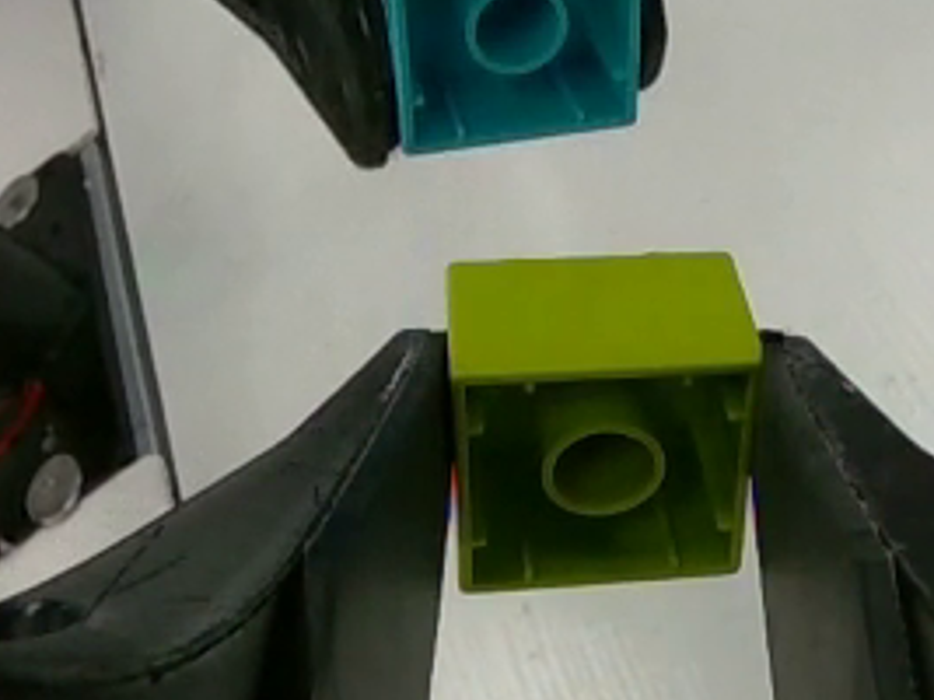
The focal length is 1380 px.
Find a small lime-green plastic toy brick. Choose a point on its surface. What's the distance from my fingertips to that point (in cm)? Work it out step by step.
Where the fingertips would meet: at (600, 362), depth ≈ 14.9 cm
Small lime-green plastic toy brick: at (599, 369), depth ≈ 13.6 cm
Forward = object depth - fingertip depth = 13.6 - 14.9 = -1.3 cm
Right of the fingertips ≈ 0.0 cm
Down from the fingertips ≈ -0.1 cm
Distance = √(forward² + right² + down²) = √((-1.3)² + 0.0² + (-0.1)²) = 1.3 cm
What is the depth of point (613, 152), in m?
0.529
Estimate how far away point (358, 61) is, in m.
0.173
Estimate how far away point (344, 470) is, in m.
0.102
